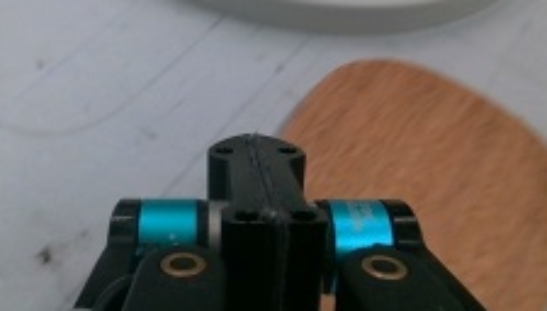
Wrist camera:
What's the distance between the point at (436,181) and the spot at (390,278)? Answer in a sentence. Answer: From the point at (436,181) to the spot at (390,278) it is 8.5 cm.
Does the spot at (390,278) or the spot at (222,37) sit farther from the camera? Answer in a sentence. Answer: Of the spot at (390,278) and the spot at (222,37), the camera is farther from the spot at (222,37).
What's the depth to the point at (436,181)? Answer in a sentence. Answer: From the viewpoint of this photo, the point at (436,181) is 14.6 cm away.
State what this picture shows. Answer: A black gripper with shiny blue parts is held over a pale, scuffed surface, next to a brown wood-look object with a rounded edge.
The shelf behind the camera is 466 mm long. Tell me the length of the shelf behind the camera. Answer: The shelf behind the camera is 466 mm long.
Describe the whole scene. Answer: A black gripper with two blue metallic cylinders and brass-coloured rings reaches in from the bottom of the view. Beyond it is a light grey surface with scratches and dark marks. A brown, wood-grained object with a curved edge lies on the right, and part of a pale rounded object shows at the top.
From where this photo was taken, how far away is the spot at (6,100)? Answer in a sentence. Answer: In this image, the depth of the spot at (6,100) is roughly 13.7 cm.
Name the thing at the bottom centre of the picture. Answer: a black robot gripper
